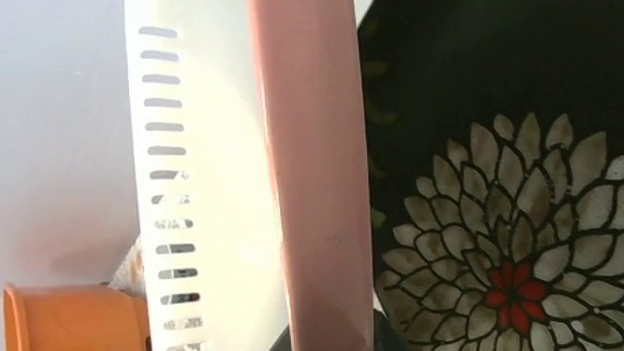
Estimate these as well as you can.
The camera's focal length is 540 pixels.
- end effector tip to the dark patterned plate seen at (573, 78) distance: 11.7 centimeters
